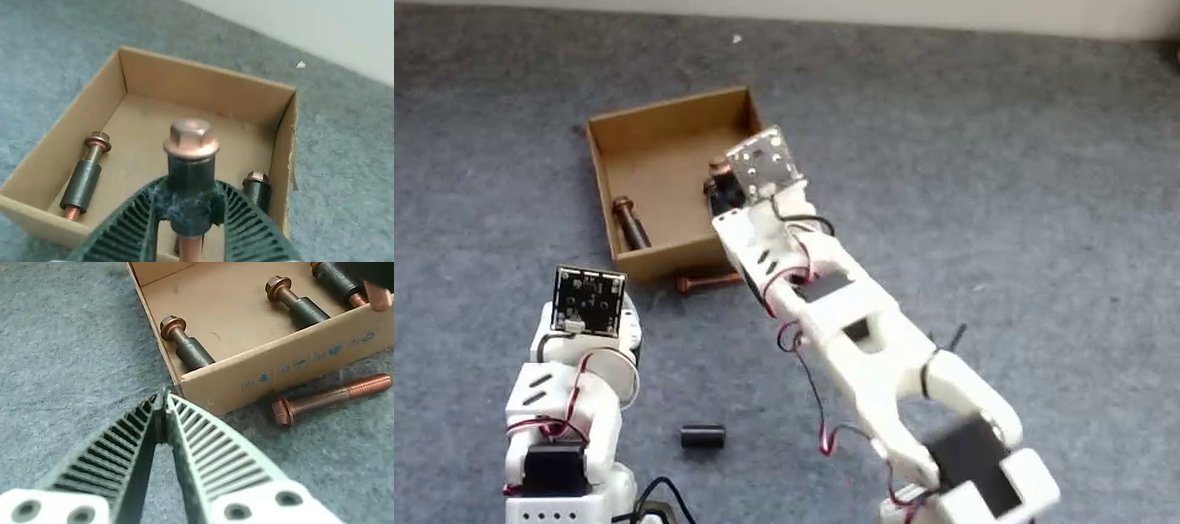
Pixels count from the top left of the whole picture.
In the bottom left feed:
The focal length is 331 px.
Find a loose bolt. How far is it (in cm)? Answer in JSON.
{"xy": [332, 398], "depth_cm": 19.7}
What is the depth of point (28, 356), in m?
0.276
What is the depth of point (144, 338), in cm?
26.4
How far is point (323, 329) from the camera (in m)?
0.172
